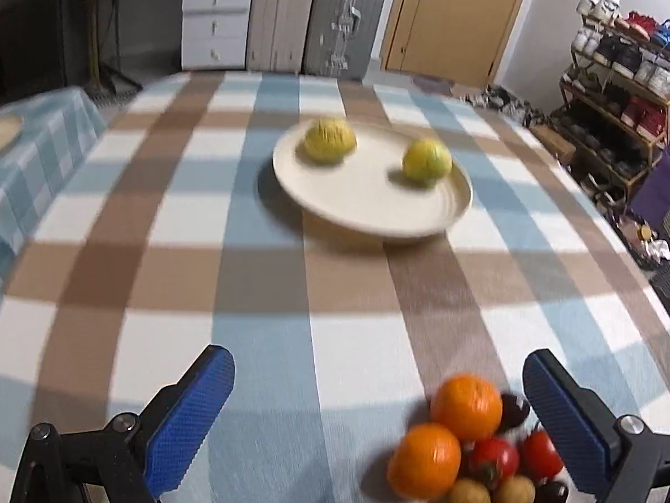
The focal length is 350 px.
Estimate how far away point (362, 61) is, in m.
1.675
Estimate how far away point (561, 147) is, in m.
1.509
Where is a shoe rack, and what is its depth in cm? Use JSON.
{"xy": [639, 89], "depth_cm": 118.9}
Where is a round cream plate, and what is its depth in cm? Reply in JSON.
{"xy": [363, 193], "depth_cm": 34.3}
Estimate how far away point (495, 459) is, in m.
0.161
